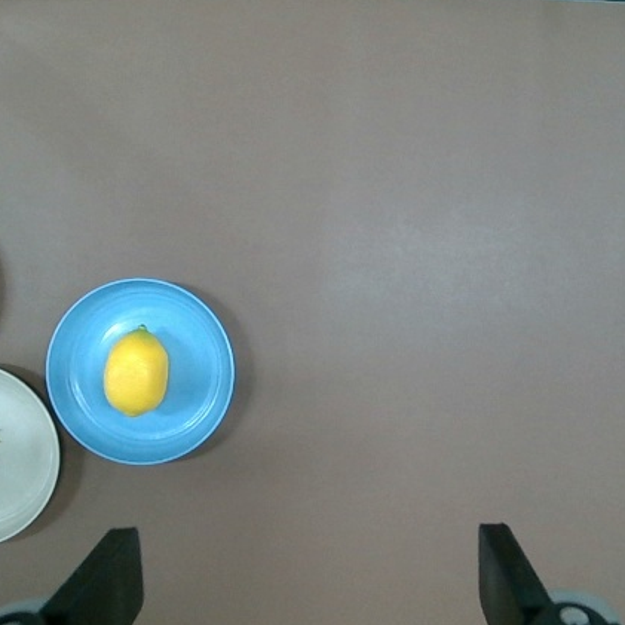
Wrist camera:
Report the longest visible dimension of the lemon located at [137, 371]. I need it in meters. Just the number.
0.086
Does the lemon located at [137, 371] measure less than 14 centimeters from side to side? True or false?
True
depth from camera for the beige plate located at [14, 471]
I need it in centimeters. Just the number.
61.5
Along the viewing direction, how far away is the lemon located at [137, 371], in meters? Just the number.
0.561
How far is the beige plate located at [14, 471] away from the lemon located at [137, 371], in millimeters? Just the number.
198
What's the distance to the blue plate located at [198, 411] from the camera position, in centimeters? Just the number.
61.8
